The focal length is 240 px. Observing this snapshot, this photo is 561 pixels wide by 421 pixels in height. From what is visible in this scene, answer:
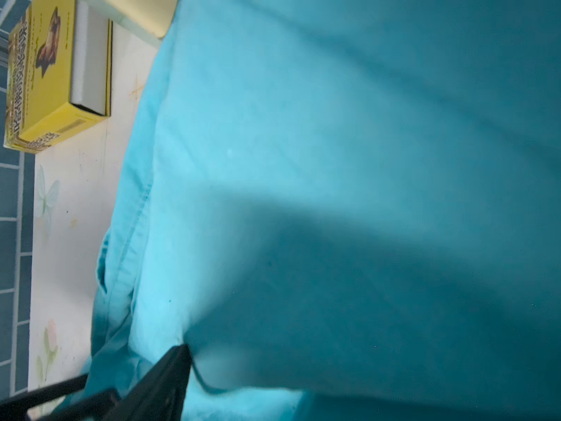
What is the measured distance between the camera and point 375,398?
7.3 cm

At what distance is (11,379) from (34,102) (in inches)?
19.25

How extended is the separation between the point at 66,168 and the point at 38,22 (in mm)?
171

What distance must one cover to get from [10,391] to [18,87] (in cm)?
51.2

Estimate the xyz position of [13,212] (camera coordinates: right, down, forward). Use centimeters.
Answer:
(-48.7, 0.3, 40.3)

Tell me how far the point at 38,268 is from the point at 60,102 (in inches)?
11.97

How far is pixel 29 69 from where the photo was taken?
0.980 feet

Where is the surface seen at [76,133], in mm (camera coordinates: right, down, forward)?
(-266, -94, 294)

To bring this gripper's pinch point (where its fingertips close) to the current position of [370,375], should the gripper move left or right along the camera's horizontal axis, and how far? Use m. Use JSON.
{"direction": "right", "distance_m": 0.033}

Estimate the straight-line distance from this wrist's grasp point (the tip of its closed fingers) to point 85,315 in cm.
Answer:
30.8

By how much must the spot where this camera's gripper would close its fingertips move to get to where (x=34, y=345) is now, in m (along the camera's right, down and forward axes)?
(-0.415, 0.161, 0.279)

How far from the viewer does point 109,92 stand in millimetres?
258

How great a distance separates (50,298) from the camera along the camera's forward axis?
34.0 cm

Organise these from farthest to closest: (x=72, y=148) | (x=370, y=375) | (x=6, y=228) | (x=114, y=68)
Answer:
(x=6, y=228) → (x=72, y=148) → (x=114, y=68) → (x=370, y=375)

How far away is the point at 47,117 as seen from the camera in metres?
0.255

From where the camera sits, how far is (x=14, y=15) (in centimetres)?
34.7

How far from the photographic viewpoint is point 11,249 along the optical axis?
1.333 feet

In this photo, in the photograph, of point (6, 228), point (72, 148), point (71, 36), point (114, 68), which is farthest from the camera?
point (6, 228)

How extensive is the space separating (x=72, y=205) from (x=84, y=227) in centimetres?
4.9

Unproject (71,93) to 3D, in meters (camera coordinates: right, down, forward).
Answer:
(-0.214, -0.111, 0.231)

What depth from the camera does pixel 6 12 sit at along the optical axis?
340 mm

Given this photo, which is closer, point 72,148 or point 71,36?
point 71,36

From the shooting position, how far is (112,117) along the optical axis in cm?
26.0

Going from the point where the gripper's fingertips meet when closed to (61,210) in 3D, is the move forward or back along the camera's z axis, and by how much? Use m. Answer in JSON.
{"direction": "forward", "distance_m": 0.234}

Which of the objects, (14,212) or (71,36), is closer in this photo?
(71,36)

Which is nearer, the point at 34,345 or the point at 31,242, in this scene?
the point at 34,345

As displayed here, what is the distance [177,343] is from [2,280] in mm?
532
